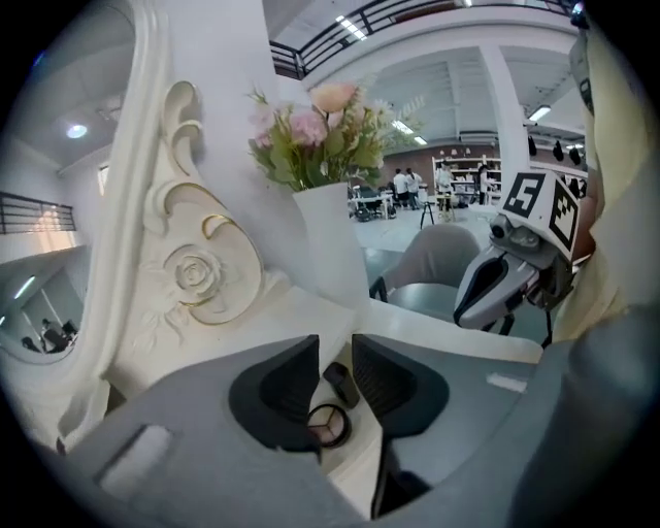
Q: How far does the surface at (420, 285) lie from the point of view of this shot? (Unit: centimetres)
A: 69.4cm
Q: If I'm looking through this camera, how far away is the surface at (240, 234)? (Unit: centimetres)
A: 18.0cm
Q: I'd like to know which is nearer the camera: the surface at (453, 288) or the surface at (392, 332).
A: the surface at (392, 332)
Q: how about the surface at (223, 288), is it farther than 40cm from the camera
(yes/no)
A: no
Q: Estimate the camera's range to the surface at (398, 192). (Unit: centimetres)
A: 459.3cm
